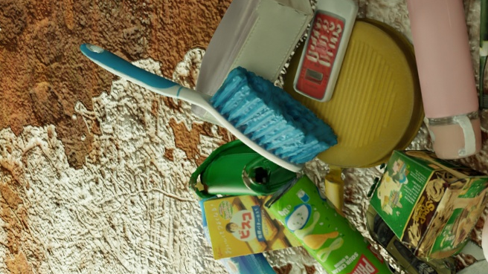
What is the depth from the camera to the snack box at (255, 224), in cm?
98.2
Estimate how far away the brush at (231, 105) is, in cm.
83.4
